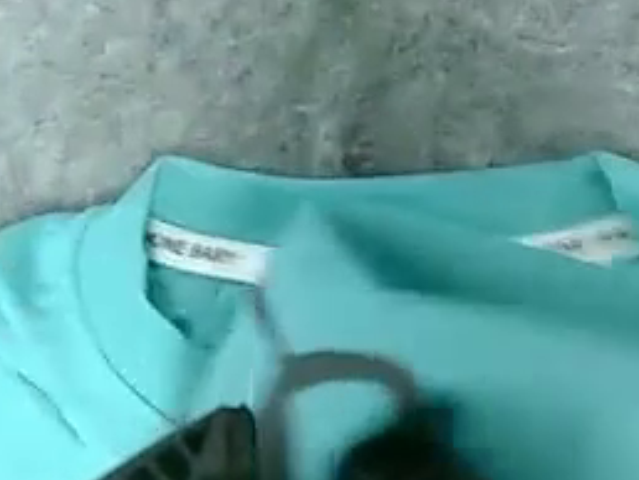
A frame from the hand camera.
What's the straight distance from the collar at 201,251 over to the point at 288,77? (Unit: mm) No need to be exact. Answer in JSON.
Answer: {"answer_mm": 47}
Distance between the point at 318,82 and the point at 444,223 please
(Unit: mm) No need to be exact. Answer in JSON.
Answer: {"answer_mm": 64}
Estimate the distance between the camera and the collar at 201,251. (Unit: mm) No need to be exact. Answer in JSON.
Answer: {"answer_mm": 266}
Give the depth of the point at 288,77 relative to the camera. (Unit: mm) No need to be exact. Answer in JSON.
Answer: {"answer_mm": 270}
